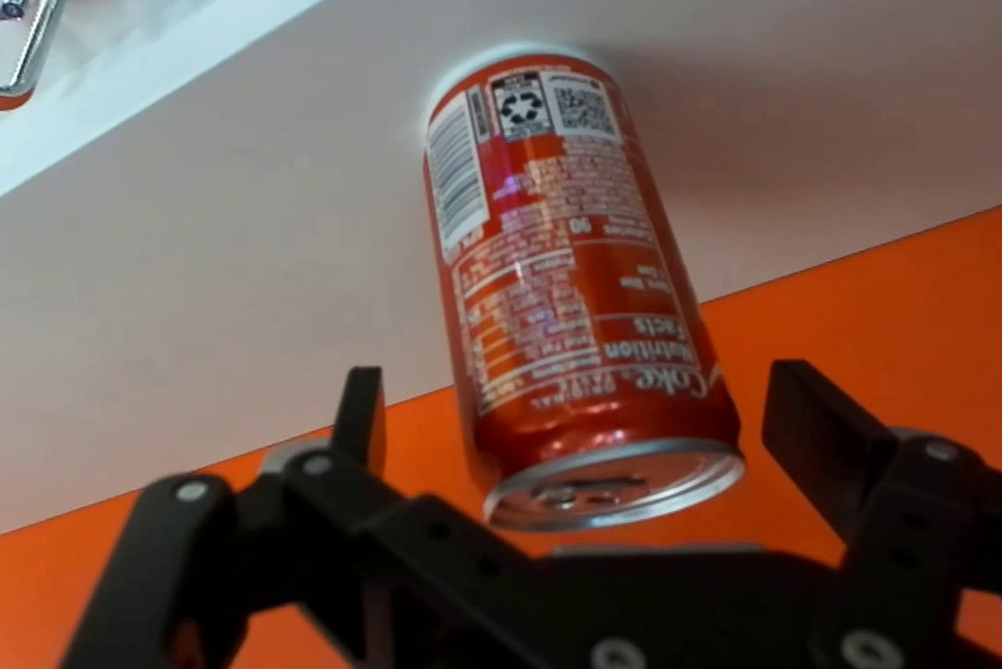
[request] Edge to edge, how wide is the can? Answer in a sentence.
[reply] Side to side, the width of the can is about 0.052 m.
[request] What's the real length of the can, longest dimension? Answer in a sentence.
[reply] The overall length of the can works out to 0.110 m.
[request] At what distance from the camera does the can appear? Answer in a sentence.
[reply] The can is at a depth of 0.129 m.
